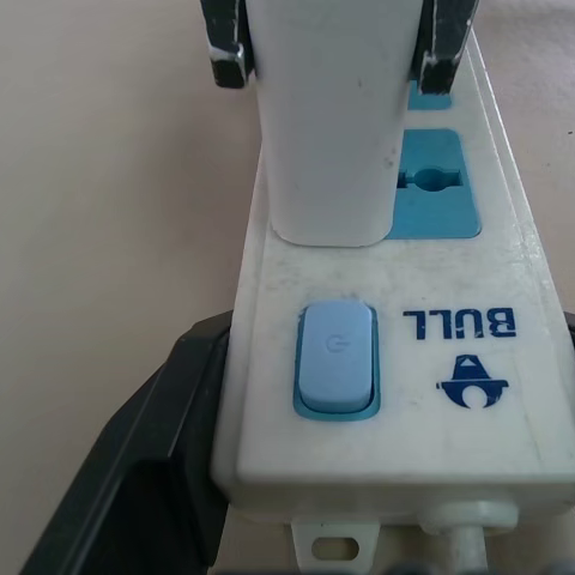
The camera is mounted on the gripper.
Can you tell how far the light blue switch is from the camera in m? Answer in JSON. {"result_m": 0.08}
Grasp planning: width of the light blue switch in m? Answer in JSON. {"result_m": 0.01}
